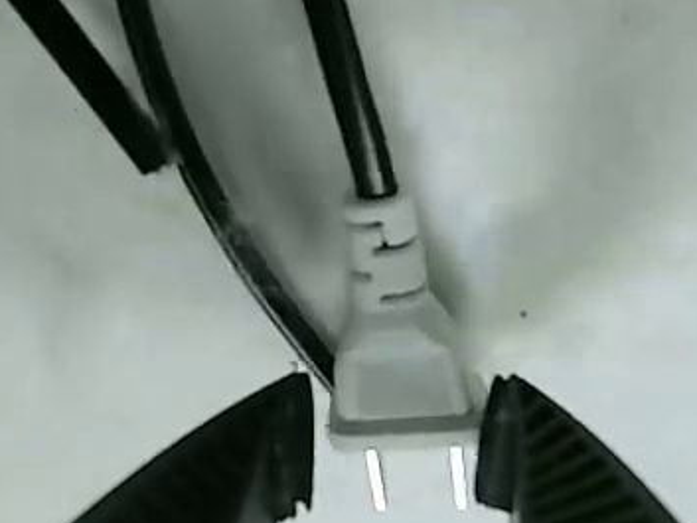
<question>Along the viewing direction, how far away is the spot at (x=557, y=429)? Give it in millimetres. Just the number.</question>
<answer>113</answer>
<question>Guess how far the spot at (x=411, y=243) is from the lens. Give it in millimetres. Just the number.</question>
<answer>118</answer>
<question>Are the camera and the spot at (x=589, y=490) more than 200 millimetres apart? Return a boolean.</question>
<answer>False</answer>
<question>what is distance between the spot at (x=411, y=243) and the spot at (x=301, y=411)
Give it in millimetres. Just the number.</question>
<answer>29</answer>
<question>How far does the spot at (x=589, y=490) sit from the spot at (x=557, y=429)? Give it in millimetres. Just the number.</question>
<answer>13</answer>
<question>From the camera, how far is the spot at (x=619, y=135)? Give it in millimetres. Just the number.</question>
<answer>115</answer>
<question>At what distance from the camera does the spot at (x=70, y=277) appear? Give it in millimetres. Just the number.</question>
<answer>147</answer>
